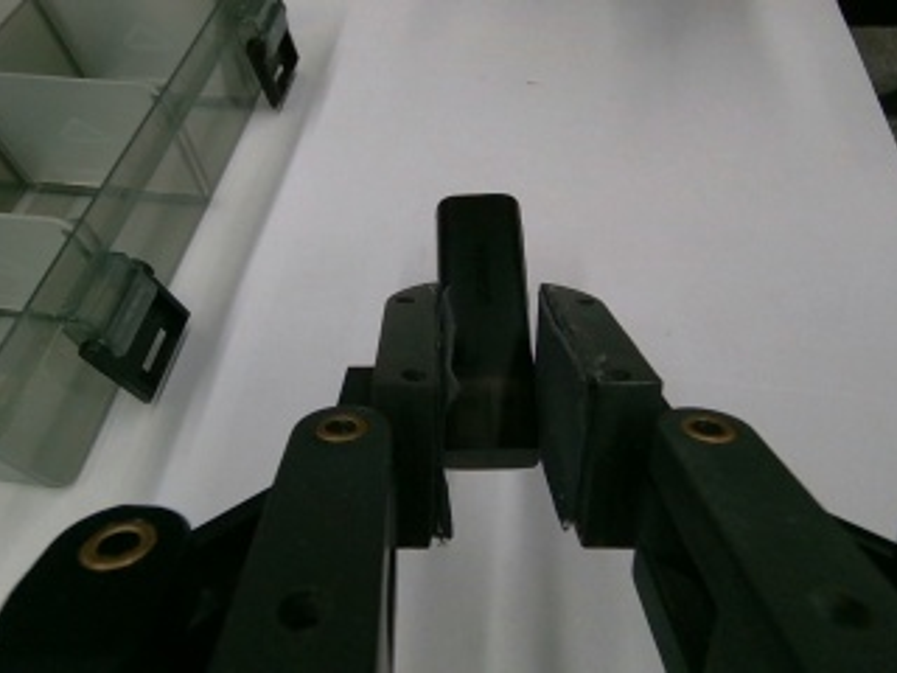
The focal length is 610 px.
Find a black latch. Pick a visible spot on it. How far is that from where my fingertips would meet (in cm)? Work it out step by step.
Where the fingertips would meet: at (500, 377), depth ≈ 11.4 cm
Black latch: at (124, 329), depth ≈ 14.2 cm
Forward = object depth - fingertip depth = 14.2 - 11.4 = 2.8 cm
Right of the fingertips ≈ -8.5 cm
Down from the fingertips ≈ -0.9 cm
Total distance = √(forward² + right² + down²) = √(2.8² + (-8.5)² + (-0.9)²) = 9.0 cm
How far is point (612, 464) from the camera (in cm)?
7.8
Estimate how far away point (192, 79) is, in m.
0.172
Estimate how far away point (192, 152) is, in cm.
17.9
